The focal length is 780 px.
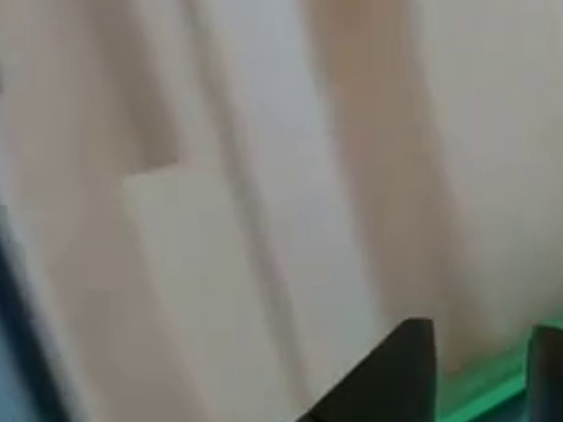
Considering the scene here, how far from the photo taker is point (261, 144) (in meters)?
0.305

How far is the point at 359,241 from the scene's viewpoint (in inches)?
12.12

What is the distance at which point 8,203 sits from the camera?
33.2cm

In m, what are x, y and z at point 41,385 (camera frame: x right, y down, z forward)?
(-0.101, 0.075, 0.354)

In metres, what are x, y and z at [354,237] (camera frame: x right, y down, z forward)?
(0.030, 0.010, 0.308)

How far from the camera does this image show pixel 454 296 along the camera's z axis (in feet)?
1.005

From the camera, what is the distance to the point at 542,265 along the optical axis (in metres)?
0.295

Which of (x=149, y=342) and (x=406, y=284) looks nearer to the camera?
(x=406, y=284)

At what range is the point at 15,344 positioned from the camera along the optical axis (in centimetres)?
35.1

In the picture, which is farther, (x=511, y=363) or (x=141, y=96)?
(x=141, y=96)

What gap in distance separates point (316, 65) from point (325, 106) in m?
0.016

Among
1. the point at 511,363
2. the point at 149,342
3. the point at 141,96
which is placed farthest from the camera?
the point at 149,342

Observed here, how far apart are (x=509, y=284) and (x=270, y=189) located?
0.102 metres

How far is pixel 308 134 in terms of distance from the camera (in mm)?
300

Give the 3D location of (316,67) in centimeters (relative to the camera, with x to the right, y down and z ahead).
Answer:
(1.4, -5.4, 29.2)

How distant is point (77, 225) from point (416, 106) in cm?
14.5

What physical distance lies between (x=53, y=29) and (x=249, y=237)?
0.351ft

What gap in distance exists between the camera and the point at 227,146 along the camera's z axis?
1.010 ft

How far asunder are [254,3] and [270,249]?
9.5cm

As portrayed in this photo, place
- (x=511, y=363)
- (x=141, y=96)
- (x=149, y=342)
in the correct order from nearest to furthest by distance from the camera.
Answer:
(x=511, y=363)
(x=141, y=96)
(x=149, y=342)

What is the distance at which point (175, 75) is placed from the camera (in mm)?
304

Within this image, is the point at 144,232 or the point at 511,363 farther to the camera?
the point at 144,232
